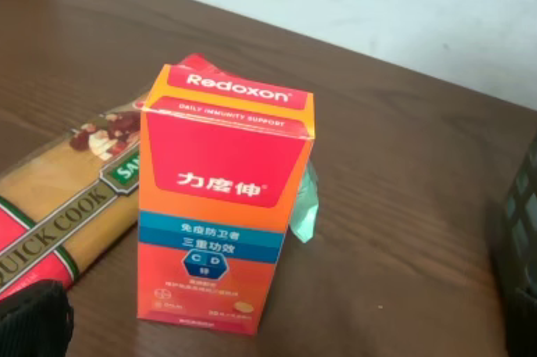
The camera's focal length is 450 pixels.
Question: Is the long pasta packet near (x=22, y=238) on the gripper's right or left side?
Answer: Left.

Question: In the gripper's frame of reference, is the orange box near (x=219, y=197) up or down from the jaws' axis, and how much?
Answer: Down by 3.4 centimetres.

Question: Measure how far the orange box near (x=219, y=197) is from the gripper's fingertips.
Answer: About 10.6 centimetres.

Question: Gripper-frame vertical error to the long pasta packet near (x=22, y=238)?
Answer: Down by 7.9 centimetres.

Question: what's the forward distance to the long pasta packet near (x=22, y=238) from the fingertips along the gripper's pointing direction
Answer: About 12.7 centimetres.

